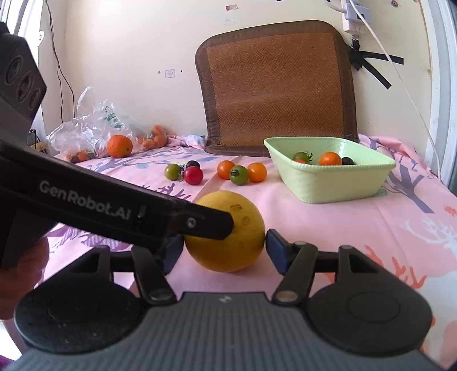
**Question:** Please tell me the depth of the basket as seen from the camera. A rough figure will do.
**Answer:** 9 in

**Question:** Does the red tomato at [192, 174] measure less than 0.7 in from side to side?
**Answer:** No

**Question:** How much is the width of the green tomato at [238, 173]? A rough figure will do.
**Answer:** 1 in

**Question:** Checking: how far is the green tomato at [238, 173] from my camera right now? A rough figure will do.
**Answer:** 12 in

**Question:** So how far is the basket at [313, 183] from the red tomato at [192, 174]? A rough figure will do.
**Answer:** 7 in

